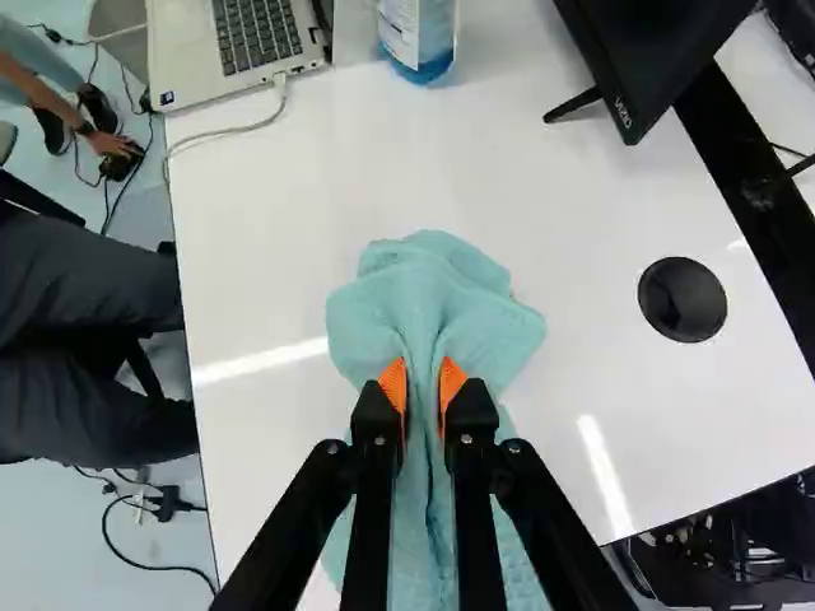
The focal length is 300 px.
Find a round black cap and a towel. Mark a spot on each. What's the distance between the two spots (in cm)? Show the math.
Round black cap: pixel (683, 299), depth ~ 30.1 cm
Towel: pixel (438, 299), depth ~ 18.6 cm
Difference in the image plane ~ 25.2 cm
Depth difference = 30.1 - 18.6 = 11.5 cm
Total distance = sqrt(difference in the image plane**2 + depth difference**2) = sqrt(25.2**2 + 11.5**2) = 27.7 cm
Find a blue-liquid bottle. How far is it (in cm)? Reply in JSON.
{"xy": [417, 38], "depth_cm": 31.2}
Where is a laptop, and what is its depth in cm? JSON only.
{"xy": [242, 45], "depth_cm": 37.1}
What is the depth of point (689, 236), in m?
0.316
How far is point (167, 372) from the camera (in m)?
1.085
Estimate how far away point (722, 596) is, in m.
0.740
